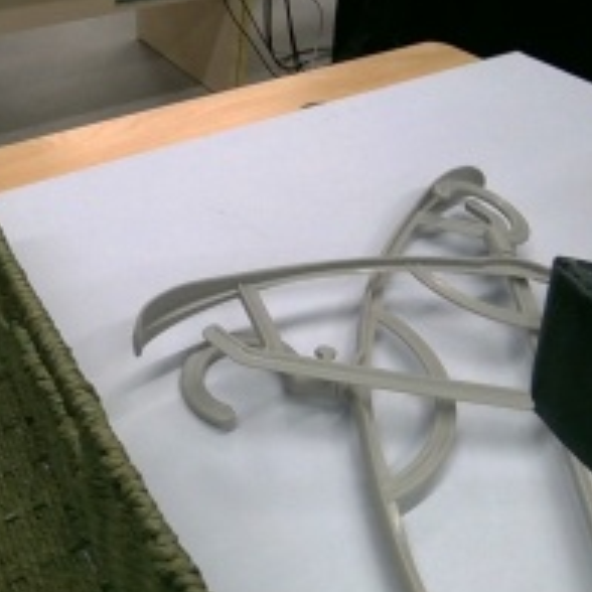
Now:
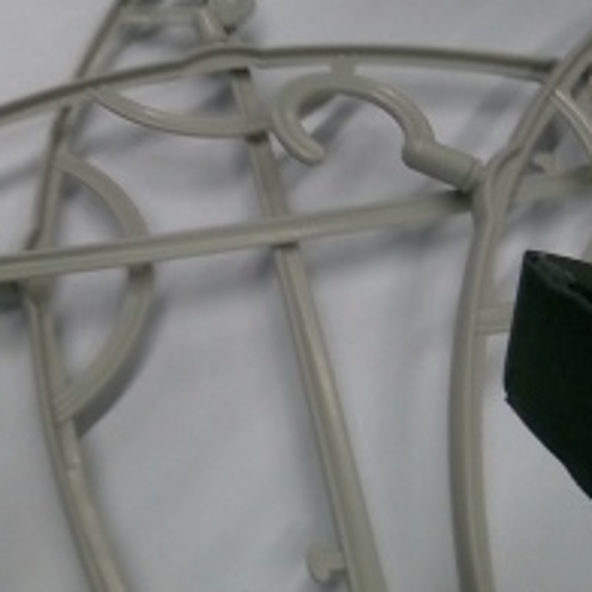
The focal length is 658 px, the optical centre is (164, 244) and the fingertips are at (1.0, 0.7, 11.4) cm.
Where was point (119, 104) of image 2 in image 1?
[431, 280]
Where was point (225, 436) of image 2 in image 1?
[514, 552]
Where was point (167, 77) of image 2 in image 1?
[467, 270]
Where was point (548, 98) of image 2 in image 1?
out of view
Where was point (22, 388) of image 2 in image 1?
[346, 469]
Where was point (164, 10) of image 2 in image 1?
[448, 220]
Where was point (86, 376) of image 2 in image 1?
[404, 472]
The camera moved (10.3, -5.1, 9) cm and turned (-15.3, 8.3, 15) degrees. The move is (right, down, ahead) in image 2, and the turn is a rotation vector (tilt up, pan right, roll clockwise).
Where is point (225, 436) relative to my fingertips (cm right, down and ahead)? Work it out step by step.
Match in image 1: (514, 552)
Lens distortion: small
With the camera's turn undone = (514, 552) rotated by (15.3, -8.3, -15) degrees = (420, 272)
Shift in x = 420 − 225 = 195 px
Pixels from centre = 420 − 164 = 256 px
Depth = (focal length × move right − pixels from centre × move ahead) ÷ shift = (658 × 10.3 − 256 × 9) ÷ 195 = (6777.4 − 2304) ÷ 195 = 4473.4 ÷ 195 = 22.9 cm
Right of the camera = (x − centre x) × depth ÷ focal length = (225 − 164) × 22.9 ÷ 658 = 2.1 cm
Down from the camera = (y − centre y) × depth ÷ focal length = (436 − 244) × 22.9 ÷ 658 = 6.7 cm
Offset = (right, down, depth) − fingertips = (2.1, 6.7, 22.9) − (1.0, 0.7, 11.4) = (1.1, 6.0, 11.5) cm
Between the fingers? no
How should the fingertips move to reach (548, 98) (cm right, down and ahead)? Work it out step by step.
Match in image 1: out of view, so can't triangulate
Depth by eye ≈ 28.7 cm
Right of the camera ≈ 16.9 cm
Down from the camera ≈ -6.5 cm
Offset = (right, down, depth) − fingertips = (16.9, -6.5, 28.7) − (1.0, 0.7, 11.4) = (15.9, -7.2, 17.3) cm
Between the fingers? no
